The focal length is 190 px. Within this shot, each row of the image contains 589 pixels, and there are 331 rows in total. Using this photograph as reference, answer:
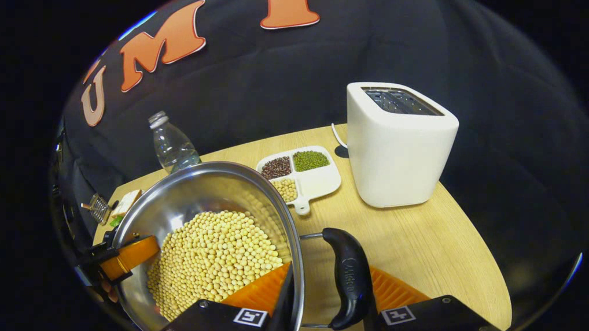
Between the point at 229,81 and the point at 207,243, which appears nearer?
the point at 207,243

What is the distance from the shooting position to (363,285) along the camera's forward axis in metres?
0.077

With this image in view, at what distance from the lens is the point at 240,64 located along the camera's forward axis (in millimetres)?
410

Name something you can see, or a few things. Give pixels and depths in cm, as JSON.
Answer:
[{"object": "pot", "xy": [205, 203], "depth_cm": 21.8}]

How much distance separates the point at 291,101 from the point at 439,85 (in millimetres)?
454

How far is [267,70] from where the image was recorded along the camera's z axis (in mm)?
425

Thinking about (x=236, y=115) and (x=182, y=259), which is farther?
(x=236, y=115)

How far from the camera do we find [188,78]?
0.414 meters

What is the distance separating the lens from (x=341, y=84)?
0.451 metres

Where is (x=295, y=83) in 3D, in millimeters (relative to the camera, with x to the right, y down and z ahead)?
(-4, -249, 451)

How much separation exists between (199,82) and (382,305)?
0.603 metres

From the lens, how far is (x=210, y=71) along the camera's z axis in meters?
0.414

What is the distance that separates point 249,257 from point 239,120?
0.452m

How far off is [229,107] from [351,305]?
54.6 centimetres

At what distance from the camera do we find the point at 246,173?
0.175 m

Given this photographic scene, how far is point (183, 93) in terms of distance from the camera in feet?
1.450

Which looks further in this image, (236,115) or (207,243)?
(236,115)

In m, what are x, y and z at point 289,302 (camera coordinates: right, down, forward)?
(-0.006, 0.084, 0.075)
